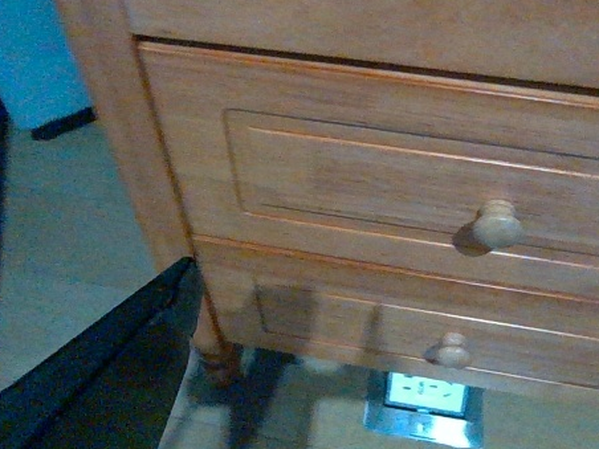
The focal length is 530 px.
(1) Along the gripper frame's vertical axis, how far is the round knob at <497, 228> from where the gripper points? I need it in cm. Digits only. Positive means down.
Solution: 8.6
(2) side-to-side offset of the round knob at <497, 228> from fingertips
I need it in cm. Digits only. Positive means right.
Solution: 5.8
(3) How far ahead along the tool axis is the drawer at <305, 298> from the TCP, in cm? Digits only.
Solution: 19.9
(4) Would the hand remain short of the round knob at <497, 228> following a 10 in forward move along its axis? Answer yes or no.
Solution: No
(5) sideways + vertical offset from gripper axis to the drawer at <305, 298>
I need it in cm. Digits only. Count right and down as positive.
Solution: (-4.9, 19.4)
